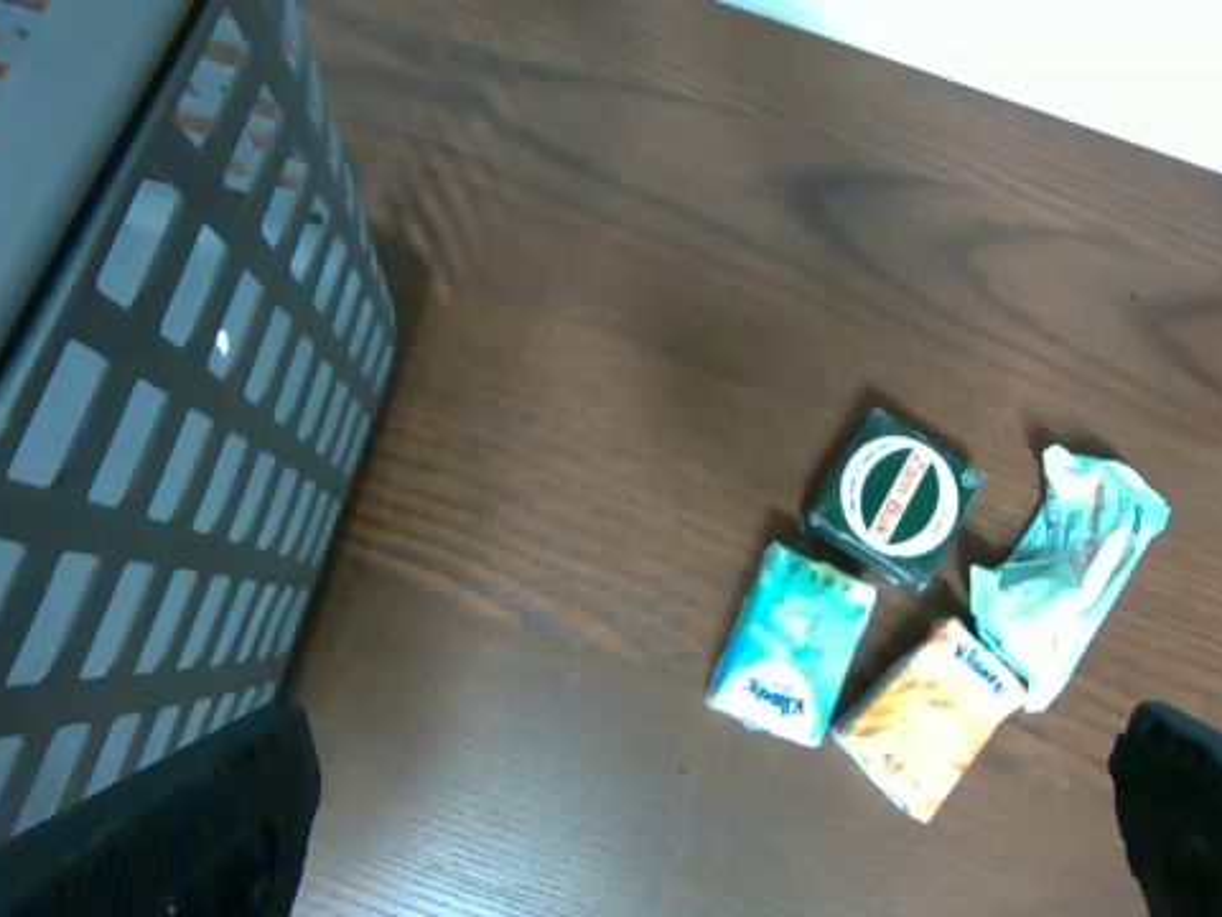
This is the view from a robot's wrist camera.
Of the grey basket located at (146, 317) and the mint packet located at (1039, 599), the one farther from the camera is the mint packet.
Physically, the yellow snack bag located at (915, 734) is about 8 cm in length.
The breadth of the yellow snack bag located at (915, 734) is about 5 cm.
